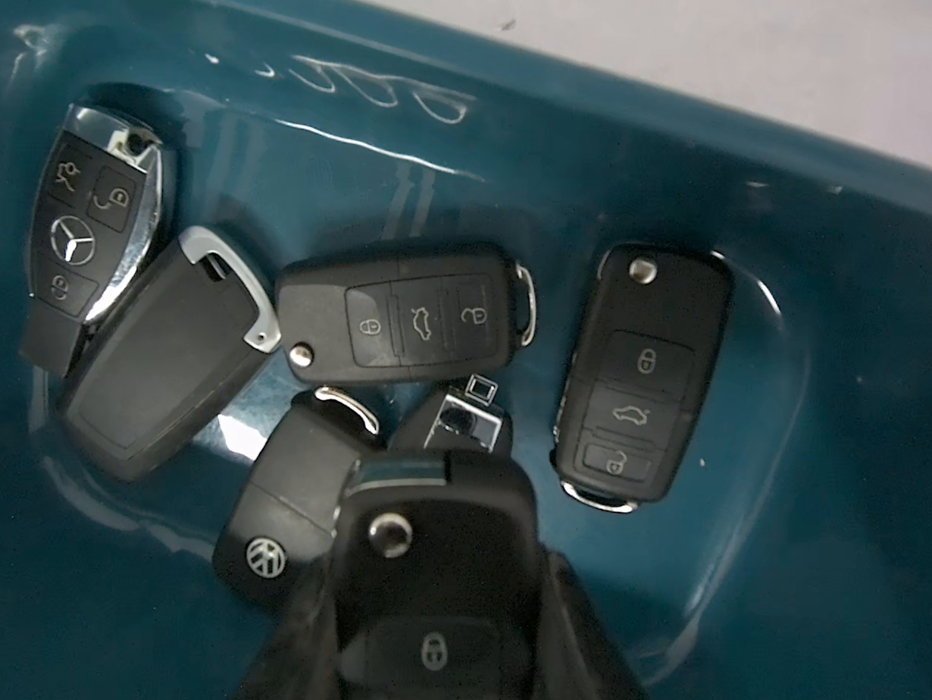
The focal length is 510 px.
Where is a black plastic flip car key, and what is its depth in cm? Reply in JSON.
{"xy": [186, 343], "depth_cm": 14.2}
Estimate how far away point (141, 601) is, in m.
0.151
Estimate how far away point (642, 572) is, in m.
0.154
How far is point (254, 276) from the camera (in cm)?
14.2
